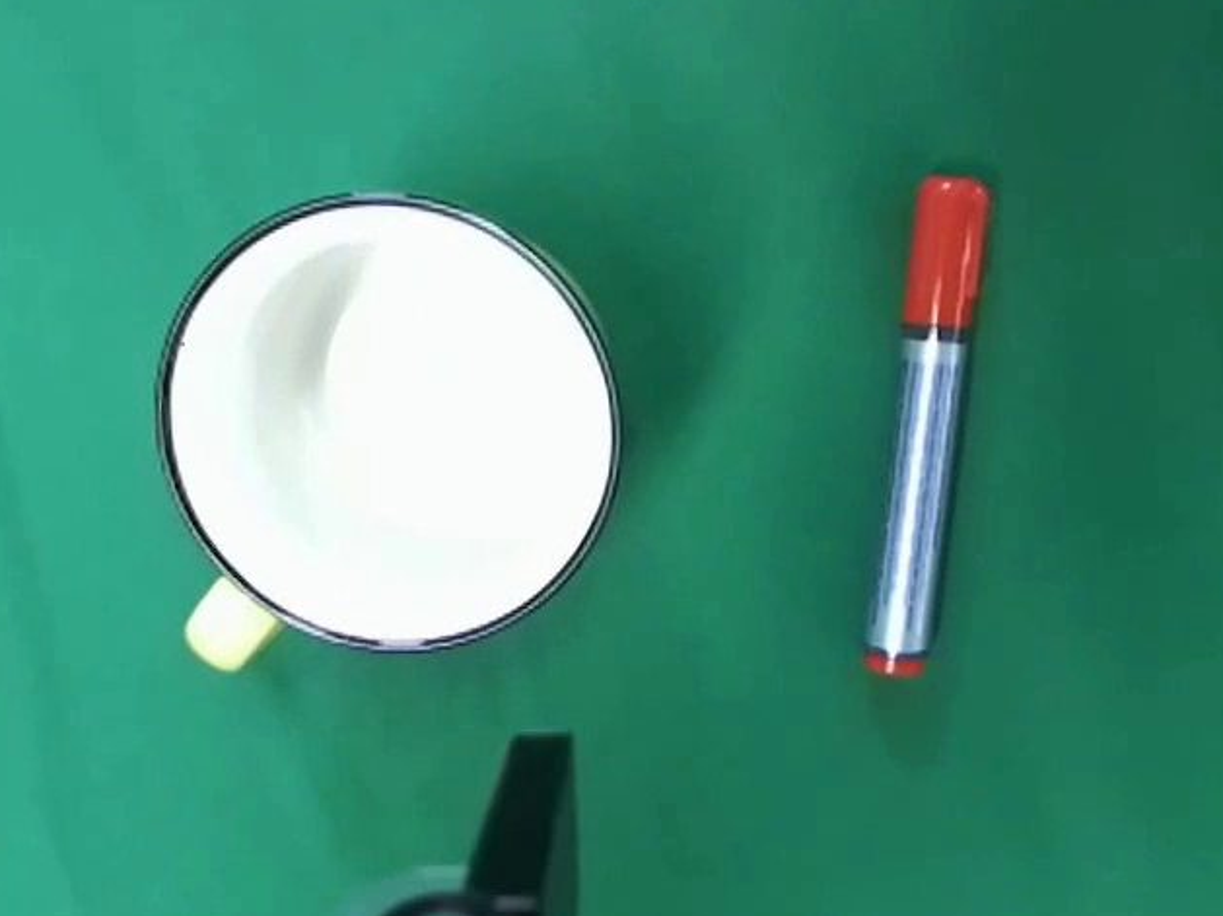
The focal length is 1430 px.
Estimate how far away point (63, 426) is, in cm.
37.9
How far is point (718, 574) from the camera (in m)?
0.39
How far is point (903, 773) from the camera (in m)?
0.41
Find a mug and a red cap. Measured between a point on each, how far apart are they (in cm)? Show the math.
Mug: at (385, 380), depth ≈ 37.1 cm
Red cap: at (947, 253), depth ≈ 35.6 cm
Difference across the image ≈ 14.6 cm
Depth difference = 37.1 - 35.6 = 1.5 cm
Distance = √(difference across the image² + depth difference²) = √(14.6² + 1.5²) = 14.7 cm
